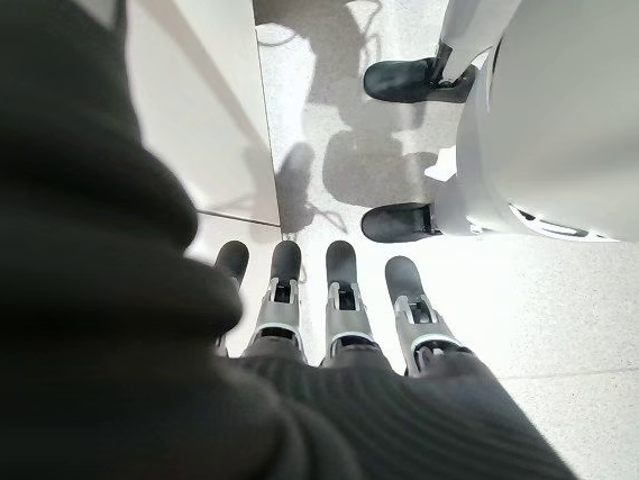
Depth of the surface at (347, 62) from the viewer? 64.7 centimetres
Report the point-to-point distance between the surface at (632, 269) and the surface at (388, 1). 59.5 centimetres
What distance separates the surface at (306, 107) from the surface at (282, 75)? 7.7 centimetres
